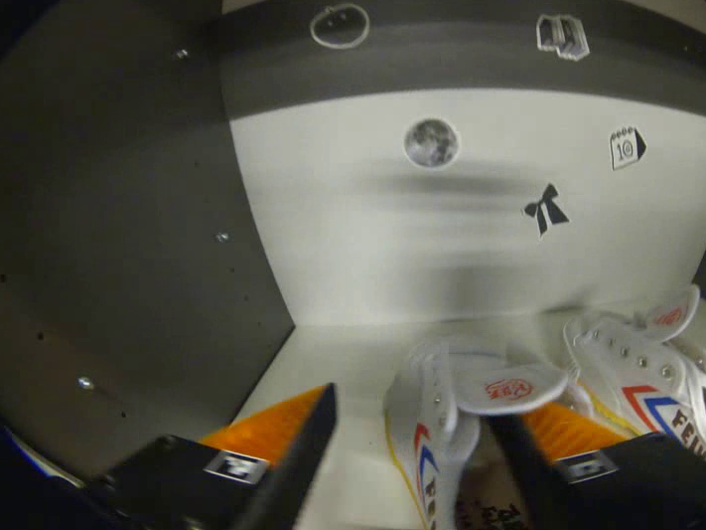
which is nearer, point [201, 398] or point [385, 390]
point [201, 398]
which is nearer, the grey cabinet shelf seen at [346, 360] or point [365, 147]
point [365, 147]
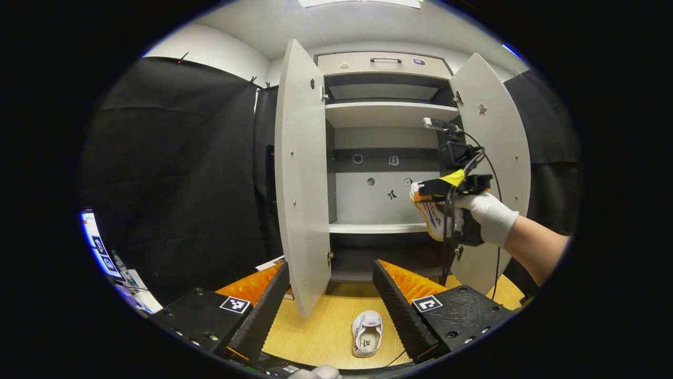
which is nearer, point [314, 83] or point [428, 147]
point [314, 83]
which is nearer, point [329, 197] or point [355, 188]
point [329, 197]
